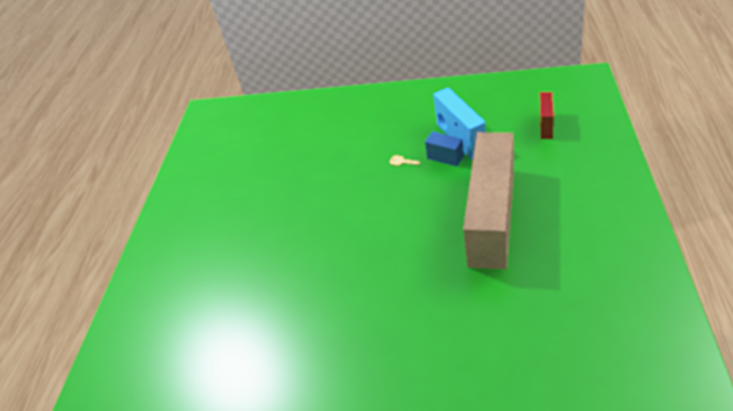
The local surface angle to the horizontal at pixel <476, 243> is 90°.
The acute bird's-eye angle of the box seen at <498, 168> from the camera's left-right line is 78°.
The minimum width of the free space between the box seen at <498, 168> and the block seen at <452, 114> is 2.7 centimetres.
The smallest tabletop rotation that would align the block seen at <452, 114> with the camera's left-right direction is 65°.
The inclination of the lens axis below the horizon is 44°.
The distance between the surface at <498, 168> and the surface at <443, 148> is 13.7 centimetres.
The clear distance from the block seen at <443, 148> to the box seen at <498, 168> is 3.6 centimetres.
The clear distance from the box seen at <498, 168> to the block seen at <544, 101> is 8.6 centimetres.
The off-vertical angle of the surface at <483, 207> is 90°.
